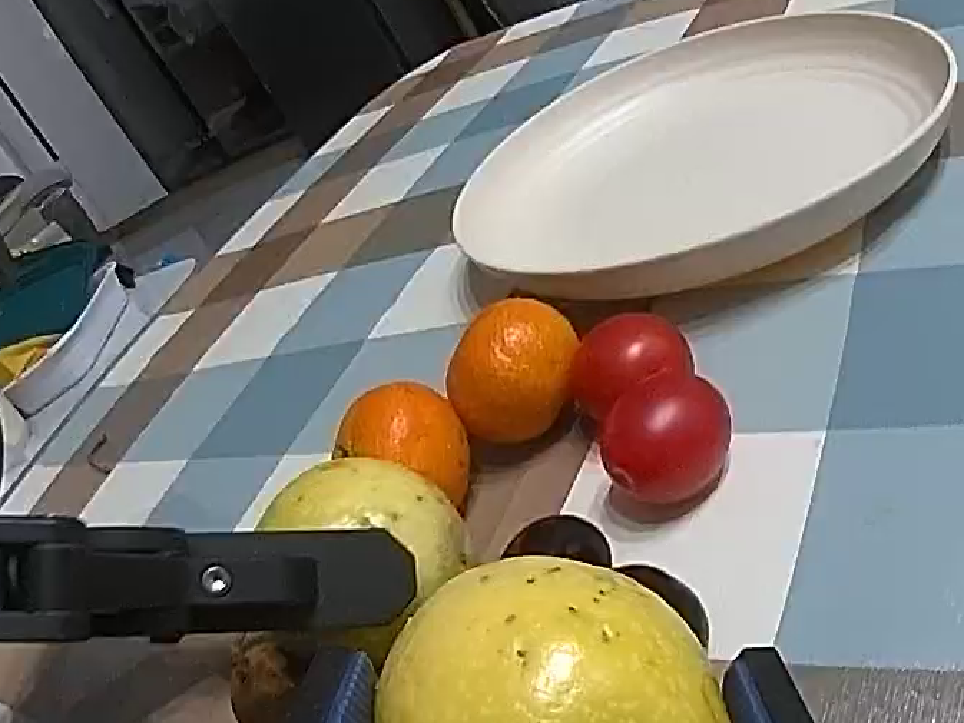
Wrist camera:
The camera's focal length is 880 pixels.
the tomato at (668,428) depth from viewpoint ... 19.4cm
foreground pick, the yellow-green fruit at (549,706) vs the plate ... The yellow-green fruit
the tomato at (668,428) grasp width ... 2.9cm
